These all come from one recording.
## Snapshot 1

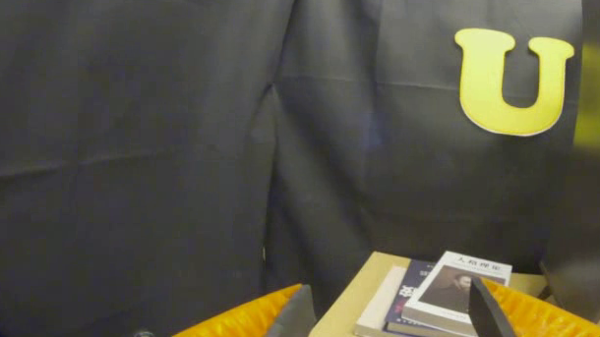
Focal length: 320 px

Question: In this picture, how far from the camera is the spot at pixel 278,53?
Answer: 89.5 cm

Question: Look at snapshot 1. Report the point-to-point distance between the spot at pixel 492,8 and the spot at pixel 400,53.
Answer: 32.7 cm

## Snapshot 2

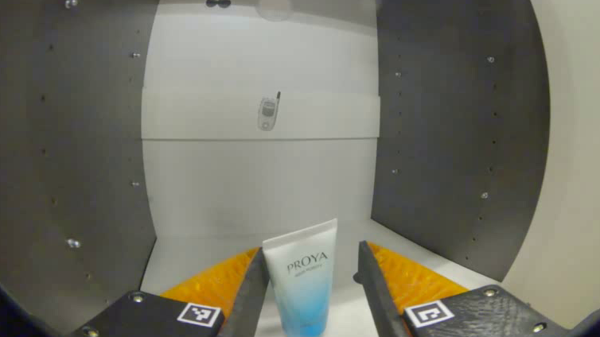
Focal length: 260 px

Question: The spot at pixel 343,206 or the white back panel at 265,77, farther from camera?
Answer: the spot at pixel 343,206

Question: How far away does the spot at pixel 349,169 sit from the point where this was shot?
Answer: 40.7 cm

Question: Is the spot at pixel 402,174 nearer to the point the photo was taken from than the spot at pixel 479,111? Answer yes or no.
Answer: no

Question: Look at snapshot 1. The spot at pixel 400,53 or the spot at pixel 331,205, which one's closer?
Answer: the spot at pixel 400,53

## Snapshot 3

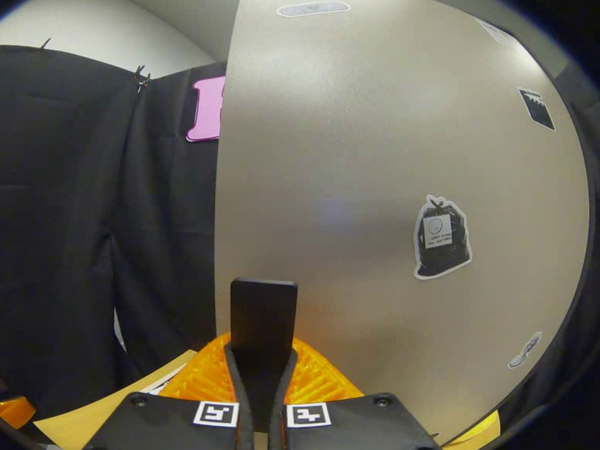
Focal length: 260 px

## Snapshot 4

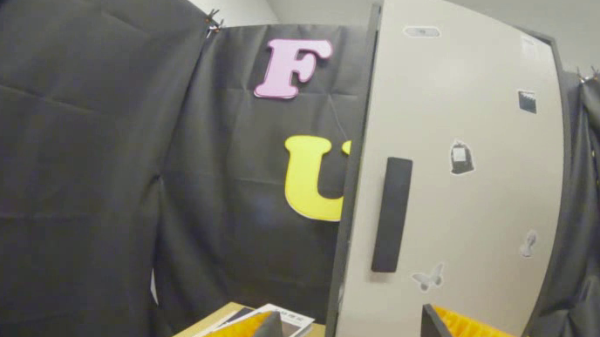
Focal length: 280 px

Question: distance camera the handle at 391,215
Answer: 37.8 cm

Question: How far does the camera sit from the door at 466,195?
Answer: 37.1 cm

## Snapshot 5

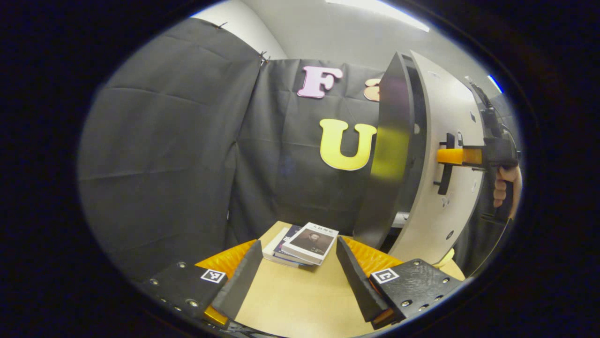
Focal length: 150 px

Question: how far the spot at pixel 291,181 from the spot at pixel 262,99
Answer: 55.6 cm

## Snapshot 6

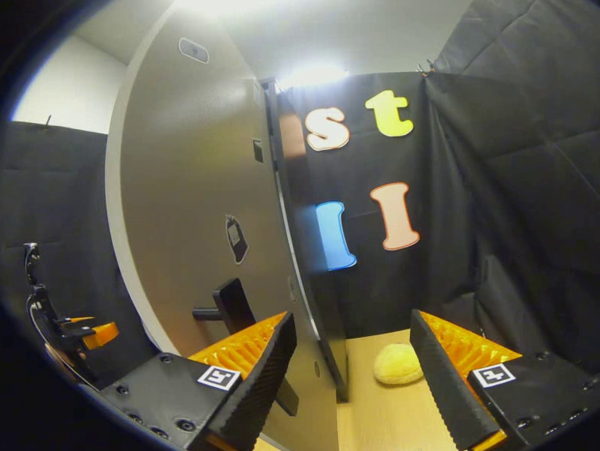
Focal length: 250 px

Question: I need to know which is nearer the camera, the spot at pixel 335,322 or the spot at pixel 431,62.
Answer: the spot at pixel 335,322

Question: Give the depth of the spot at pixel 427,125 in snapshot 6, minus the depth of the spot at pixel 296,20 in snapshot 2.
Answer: 54.2 cm

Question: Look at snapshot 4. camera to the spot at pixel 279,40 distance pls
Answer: 119.8 cm

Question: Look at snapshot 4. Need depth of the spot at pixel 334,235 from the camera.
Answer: 93.4 cm

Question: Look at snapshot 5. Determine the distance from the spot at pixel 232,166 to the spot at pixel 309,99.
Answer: 59.4 cm

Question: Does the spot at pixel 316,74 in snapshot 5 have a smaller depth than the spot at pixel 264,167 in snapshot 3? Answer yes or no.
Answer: no

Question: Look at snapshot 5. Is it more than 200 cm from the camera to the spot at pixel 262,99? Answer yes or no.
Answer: no

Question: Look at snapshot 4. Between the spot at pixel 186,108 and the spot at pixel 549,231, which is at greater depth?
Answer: the spot at pixel 186,108

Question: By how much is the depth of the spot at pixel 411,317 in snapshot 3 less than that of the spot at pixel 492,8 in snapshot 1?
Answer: 55.3 cm

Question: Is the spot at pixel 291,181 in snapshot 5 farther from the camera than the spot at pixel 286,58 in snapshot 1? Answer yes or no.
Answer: no

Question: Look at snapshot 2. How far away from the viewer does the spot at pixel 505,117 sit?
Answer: 19.3 cm

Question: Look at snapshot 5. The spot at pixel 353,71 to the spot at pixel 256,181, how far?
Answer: 89.2 cm

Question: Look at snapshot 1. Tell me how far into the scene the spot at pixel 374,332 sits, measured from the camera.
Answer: 58.3 cm

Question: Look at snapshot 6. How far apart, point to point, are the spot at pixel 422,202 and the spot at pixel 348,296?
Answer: 54.0 cm

